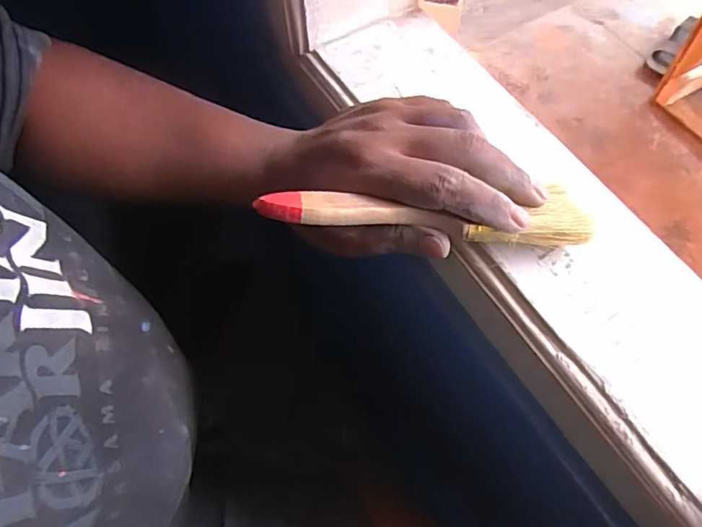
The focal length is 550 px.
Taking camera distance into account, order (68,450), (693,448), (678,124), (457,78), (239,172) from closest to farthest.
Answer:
(693,448)
(68,450)
(239,172)
(457,78)
(678,124)

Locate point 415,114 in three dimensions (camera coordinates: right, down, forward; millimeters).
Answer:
(36, -82, 301)

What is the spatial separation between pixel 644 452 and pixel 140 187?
326mm

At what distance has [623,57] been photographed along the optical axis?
1.172 m

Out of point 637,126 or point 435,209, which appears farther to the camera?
point 637,126

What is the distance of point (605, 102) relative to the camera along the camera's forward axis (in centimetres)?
111.9

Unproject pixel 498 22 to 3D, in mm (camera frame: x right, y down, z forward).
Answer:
(351, -573, 1302)

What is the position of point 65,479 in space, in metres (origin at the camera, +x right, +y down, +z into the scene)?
(-0.139, 0.105, 0.267)

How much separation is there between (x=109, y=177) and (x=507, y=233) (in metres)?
0.256

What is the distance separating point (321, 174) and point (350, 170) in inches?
0.66

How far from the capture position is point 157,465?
33.9 cm

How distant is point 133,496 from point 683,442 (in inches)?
11.36

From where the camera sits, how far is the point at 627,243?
0.307m

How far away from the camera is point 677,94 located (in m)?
1.066

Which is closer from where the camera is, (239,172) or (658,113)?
(239,172)

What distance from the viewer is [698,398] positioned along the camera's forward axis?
0.265 metres

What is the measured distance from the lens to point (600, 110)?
3.668 feet

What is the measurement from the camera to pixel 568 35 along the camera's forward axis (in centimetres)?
124.0

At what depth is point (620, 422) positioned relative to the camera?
262mm

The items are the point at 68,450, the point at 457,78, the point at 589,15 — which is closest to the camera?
the point at 68,450

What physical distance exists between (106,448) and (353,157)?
8.29 inches
